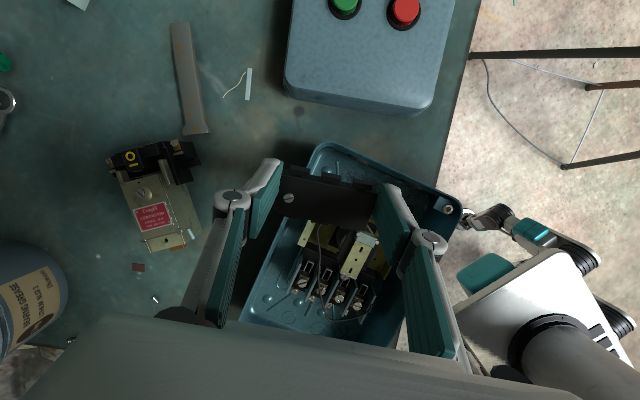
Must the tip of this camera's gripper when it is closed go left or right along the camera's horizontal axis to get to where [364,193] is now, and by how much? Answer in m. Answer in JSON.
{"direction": "right", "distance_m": 0.025}

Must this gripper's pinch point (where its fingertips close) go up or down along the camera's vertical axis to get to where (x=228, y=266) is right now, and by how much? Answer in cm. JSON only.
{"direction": "down", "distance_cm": 2.2}

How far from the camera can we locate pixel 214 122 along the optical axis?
0.291 meters

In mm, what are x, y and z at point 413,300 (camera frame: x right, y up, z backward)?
(38, -41, -111)

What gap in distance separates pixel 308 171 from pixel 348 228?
0.178 feet

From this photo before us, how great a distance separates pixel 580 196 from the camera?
1147 millimetres

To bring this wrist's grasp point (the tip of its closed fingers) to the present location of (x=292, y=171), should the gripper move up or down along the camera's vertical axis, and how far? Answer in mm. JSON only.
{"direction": "up", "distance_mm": 19}

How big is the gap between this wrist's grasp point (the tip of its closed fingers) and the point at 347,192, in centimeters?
1.9

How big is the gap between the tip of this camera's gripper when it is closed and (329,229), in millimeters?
135

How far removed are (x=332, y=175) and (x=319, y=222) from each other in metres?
0.039

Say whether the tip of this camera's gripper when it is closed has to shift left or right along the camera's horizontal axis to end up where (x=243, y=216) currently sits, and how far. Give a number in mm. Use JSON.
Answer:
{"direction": "left", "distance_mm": 39}

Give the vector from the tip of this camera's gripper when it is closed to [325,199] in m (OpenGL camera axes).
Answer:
(-0.002, 0.000, -0.016)

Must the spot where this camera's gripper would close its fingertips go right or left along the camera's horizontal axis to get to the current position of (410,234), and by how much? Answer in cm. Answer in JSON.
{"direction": "right", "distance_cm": 4.1}

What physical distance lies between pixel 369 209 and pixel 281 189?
0.207 feet

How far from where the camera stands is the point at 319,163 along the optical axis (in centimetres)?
29.9

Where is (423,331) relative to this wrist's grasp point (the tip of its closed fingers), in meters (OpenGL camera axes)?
(0.030, -0.046, 0.080)

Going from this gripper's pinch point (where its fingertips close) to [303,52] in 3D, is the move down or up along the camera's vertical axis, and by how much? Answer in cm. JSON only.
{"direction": "up", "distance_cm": 13.1}

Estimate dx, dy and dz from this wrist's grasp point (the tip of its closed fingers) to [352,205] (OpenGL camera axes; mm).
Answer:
(17, -4, -17)

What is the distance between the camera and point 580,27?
102.4 centimetres

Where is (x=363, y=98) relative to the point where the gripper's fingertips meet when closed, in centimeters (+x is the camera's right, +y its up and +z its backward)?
(3.5, 9.4, -7.9)
